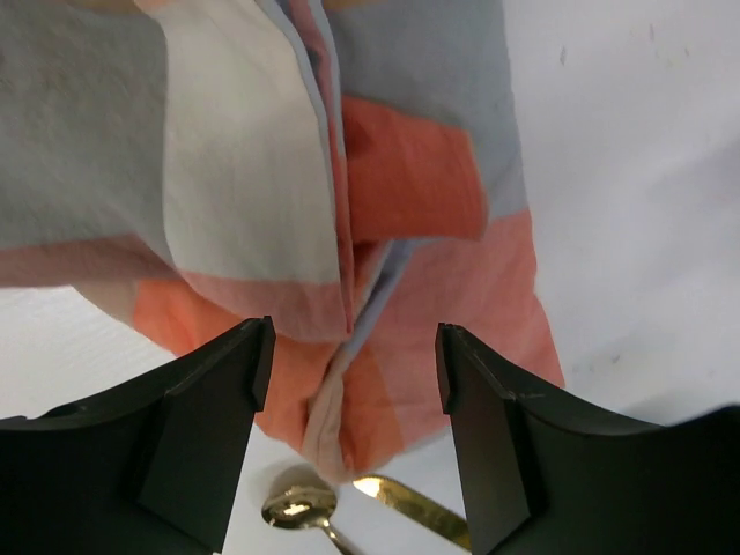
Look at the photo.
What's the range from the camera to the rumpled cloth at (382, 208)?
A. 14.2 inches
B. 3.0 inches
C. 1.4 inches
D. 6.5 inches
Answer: D
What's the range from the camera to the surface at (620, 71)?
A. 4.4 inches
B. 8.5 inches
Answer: B
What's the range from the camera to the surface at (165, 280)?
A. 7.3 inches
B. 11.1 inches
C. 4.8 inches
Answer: A
